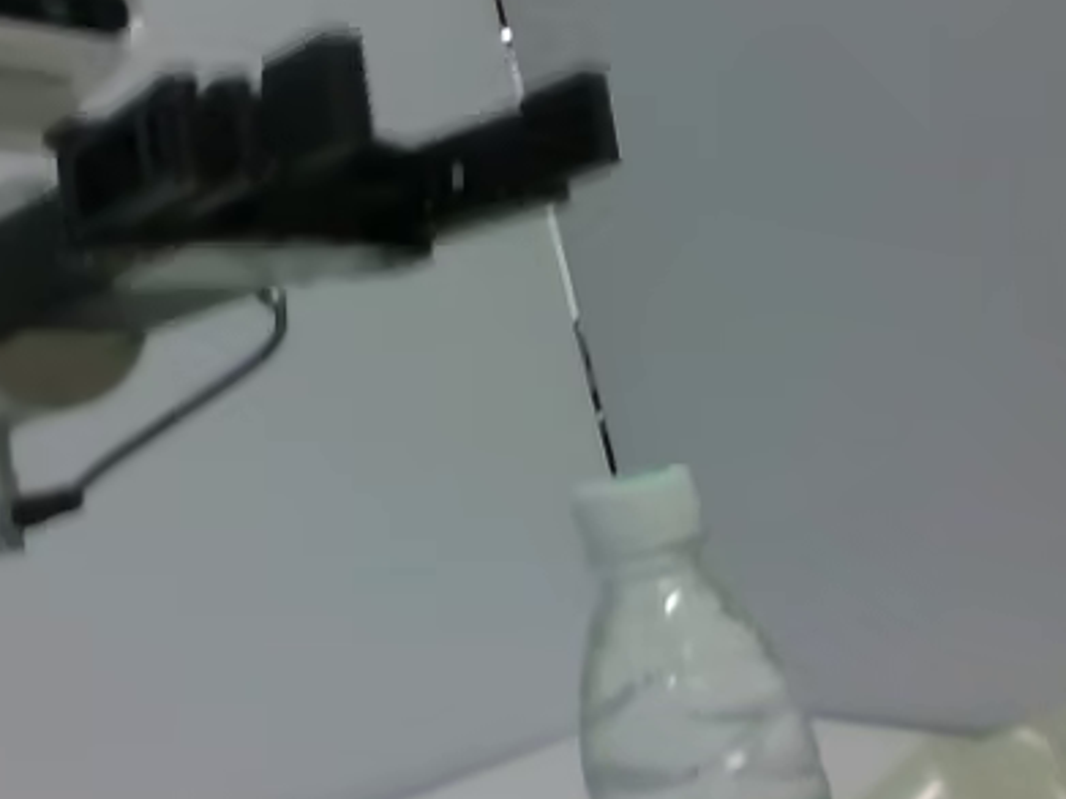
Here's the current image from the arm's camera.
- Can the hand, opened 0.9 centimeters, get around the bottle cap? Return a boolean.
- false
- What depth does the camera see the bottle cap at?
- The camera is 41.9 centimeters from the bottle cap.
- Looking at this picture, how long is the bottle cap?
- Looks like 3.2 centimeters.
